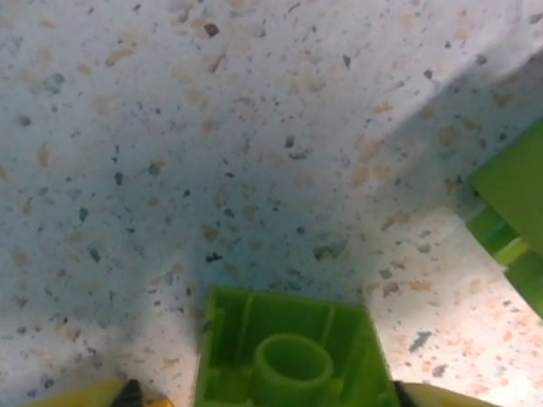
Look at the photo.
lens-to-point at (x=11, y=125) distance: 0.089 m
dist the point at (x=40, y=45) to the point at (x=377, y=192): 0.061 m
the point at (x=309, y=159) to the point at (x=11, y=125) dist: 0.051 m
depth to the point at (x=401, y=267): 0.101 m
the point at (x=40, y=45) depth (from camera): 0.084 m
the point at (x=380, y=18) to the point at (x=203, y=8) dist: 0.027 m
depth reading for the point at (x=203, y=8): 0.082 m
